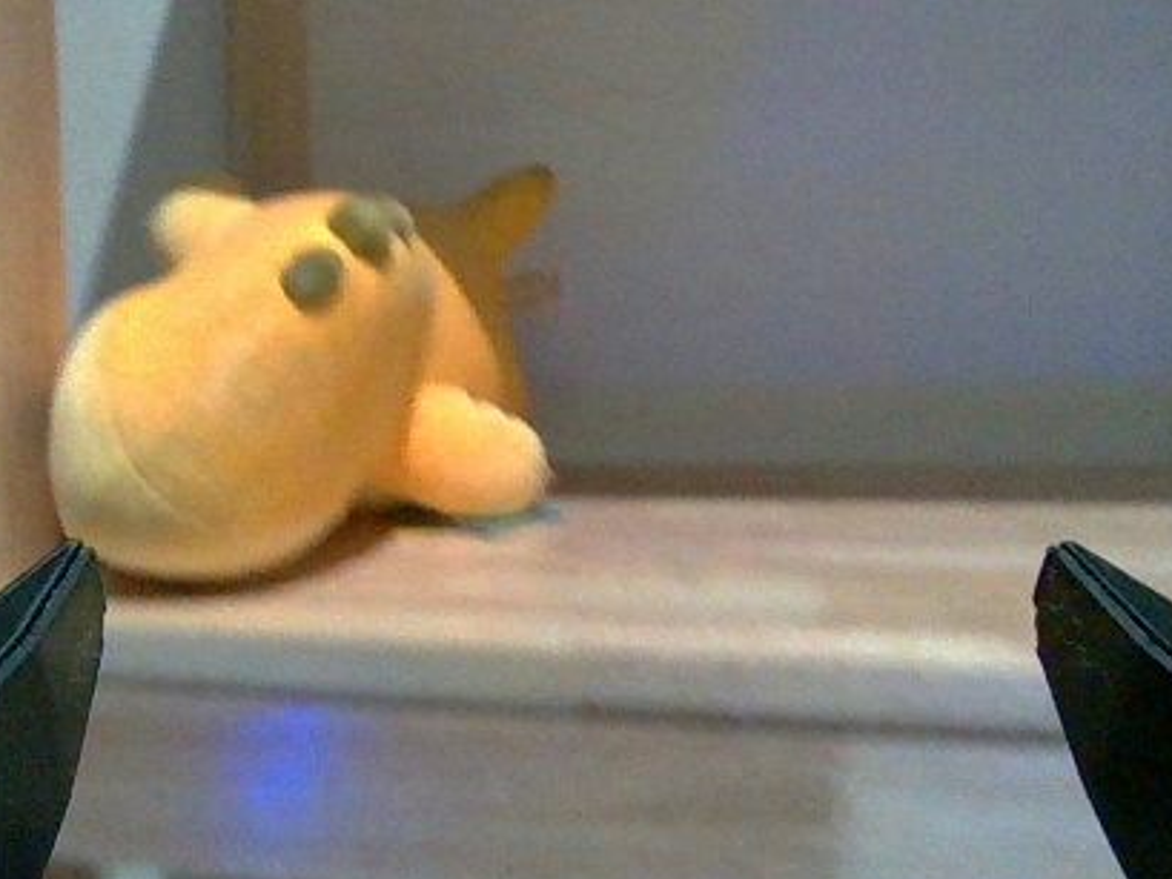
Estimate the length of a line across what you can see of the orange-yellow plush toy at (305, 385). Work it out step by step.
True span ≈ 10.0 cm
Opposite edges: (293, 197), (315, 540)
Span in pixels = √((315 - 293)² + (540 - 197)²) = 344 px
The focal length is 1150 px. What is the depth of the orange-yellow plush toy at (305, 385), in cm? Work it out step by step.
Distance from the camera = focal length · true span / span in pixels = 1150 · 10.0 / 344 = 33.4 cm
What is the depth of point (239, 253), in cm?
32.3
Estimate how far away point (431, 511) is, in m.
0.391
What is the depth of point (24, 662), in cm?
8.5
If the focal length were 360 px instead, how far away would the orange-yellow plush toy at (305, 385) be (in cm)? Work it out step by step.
Distance from the camera = focal length · true span / span in pixels = 360 · 10.0 / 344 = 10.5 cm
